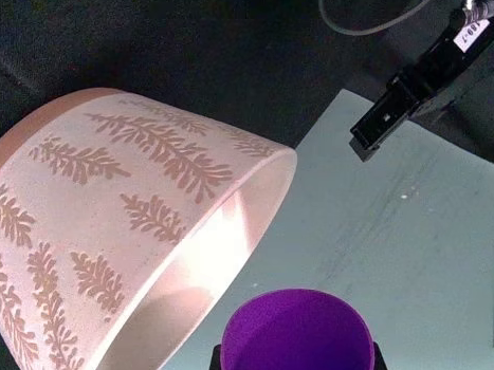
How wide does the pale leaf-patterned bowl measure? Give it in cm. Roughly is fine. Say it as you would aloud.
ten centimetres
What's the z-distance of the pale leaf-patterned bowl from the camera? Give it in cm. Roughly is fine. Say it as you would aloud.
eleven centimetres
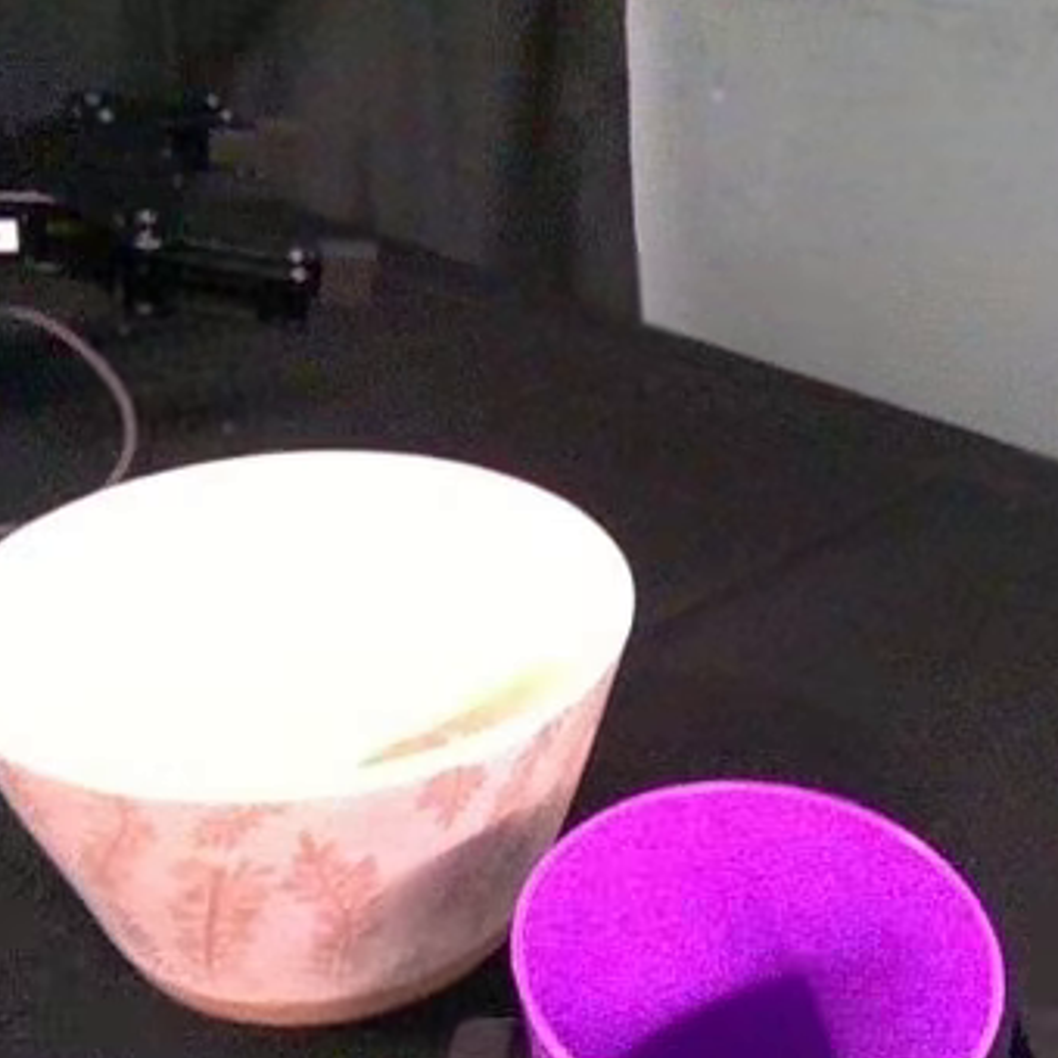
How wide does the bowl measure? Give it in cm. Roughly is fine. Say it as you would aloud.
thirteen centimetres
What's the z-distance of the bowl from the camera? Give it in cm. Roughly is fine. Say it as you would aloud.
twenty centimetres
